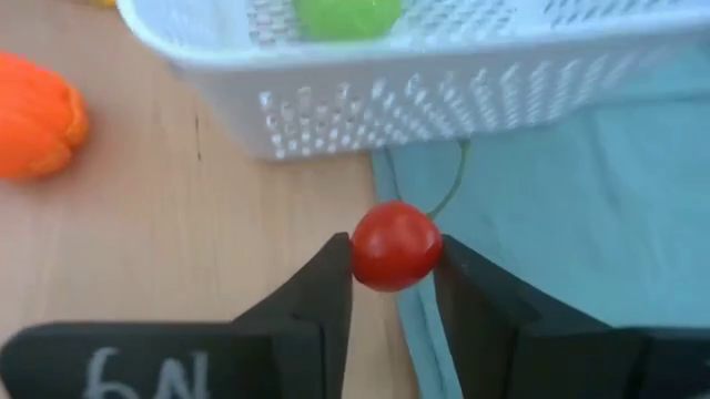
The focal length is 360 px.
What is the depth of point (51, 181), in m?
0.15
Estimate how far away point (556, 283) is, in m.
0.16
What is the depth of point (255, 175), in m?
0.17
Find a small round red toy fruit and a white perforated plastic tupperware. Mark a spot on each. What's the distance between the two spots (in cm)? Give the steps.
Small round red toy fruit: pixel (395, 239), depth ≈ 9.2 cm
White perforated plastic tupperware: pixel (484, 65), depth ≈ 10.7 cm
Difference across the image ≈ 5.7 cm
Depth difference = 10.7 − 9.2 = 1.5 cm
Distance = √(difference across the image² + depth difference²) = √(5.7² + 1.5²) = 5.9 cm
